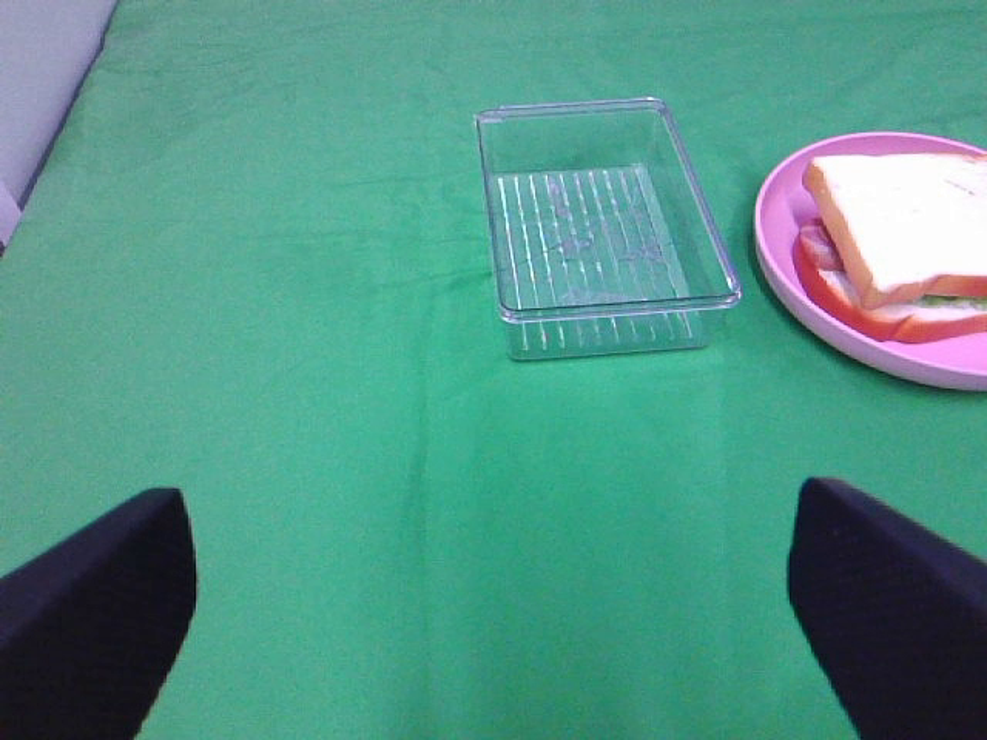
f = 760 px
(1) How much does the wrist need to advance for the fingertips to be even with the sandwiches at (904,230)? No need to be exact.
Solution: 0.34 m
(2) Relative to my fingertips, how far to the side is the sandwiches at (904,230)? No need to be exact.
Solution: 0.25 m to the right
